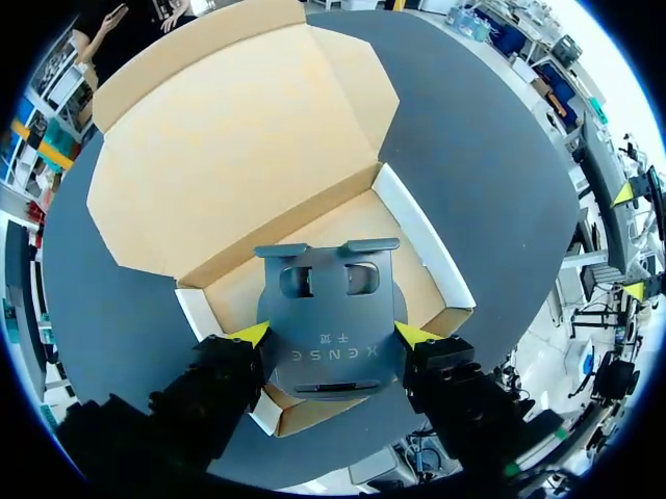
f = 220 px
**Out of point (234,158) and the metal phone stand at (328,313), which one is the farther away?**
point (234,158)

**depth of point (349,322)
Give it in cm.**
roughly 9.1 centimetres

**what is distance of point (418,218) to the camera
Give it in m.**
roughly 0.160 metres

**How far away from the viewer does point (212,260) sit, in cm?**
roughly 14.6 centimetres

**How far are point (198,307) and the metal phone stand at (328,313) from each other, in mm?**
roughly 126 millimetres

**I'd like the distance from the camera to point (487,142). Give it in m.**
roughly 0.227 metres

